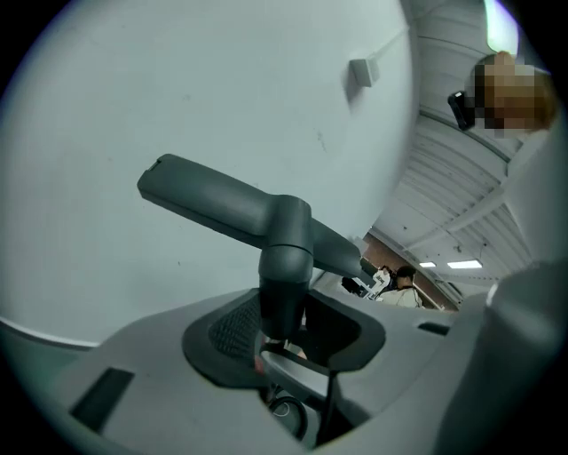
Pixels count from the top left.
Input: From the camera's viewpoint, is the spot at column 264, row 218 closer in than the spot at column 284, row 110? Write 1 for yes and 0 for no.
Output: 1
Input: From the camera's viewpoint, is the spot at column 172, row 259 closer in than the spot at column 322, row 301? Write 1 for yes and 0 for no.
Output: 0
Input: From the camera's viewpoint, is the spot at column 284, row 172 closer in than the spot at column 275, row 123? Write 1 for yes and 0 for no.
Output: 0
Input: Estimate depth: the spot at column 161, row 276. Give it in centimeters.
Output: Somewhere near 22.9 cm.
Input: Estimate the true distance between the spot at column 275, row 123 and the spot at column 284, row 172. Give it in centimeters.
Output: 10.7 cm
Input: The spot at column 172, row 259 from the spot at column 264, row 218, distance? Give it in centimeters.
Output: My estimate is 27.2 cm.
Input: The spot at column 161, row 276 is how far from the spot at column 322, row 301? Give it in centimeters.
Output: About 34.2 cm.
